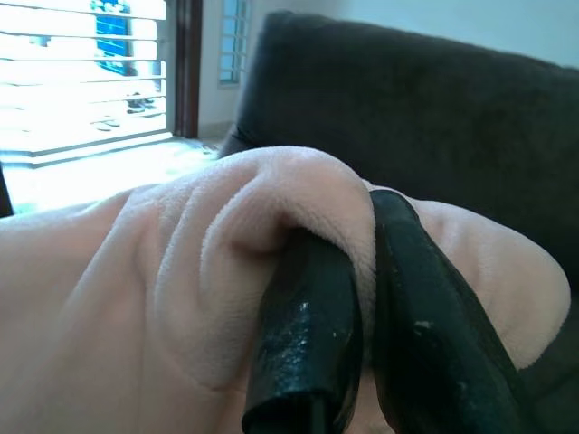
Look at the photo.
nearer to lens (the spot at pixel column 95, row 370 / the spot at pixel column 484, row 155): The spot at pixel column 95, row 370
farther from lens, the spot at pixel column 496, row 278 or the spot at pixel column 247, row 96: The spot at pixel column 247, row 96
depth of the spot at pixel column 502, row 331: 8 centimeters
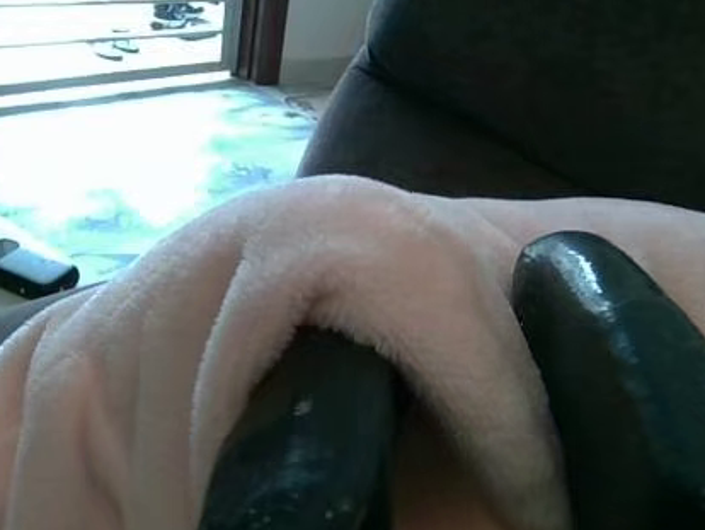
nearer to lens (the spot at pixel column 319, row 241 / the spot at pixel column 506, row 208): The spot at pixel column 319, row 241
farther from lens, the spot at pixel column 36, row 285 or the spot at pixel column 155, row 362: The spot at pixel column 36, row 285
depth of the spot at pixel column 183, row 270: 9 centimeters
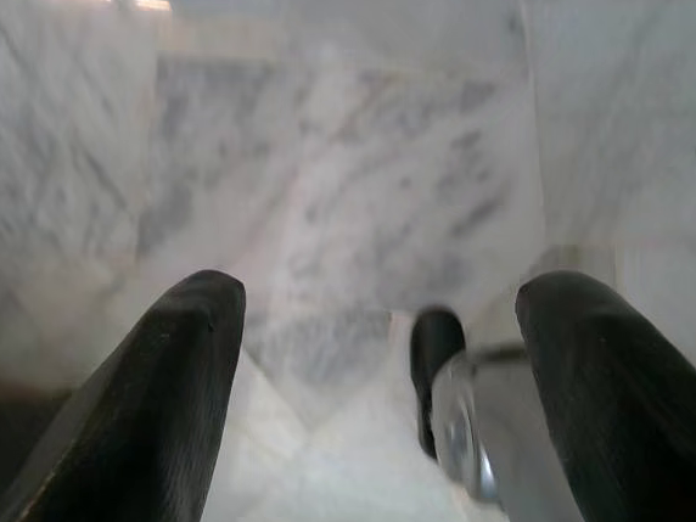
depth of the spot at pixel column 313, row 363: 64 centimeters
